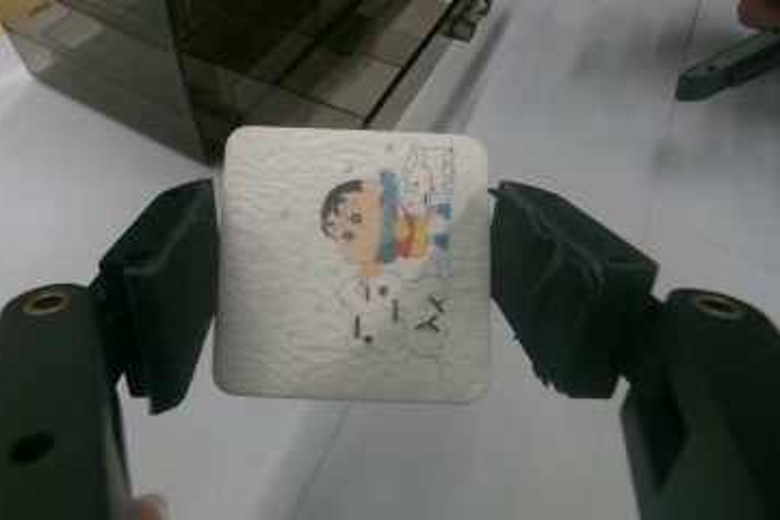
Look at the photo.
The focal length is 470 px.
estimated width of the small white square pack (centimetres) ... 5.3
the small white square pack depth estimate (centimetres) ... 9.1
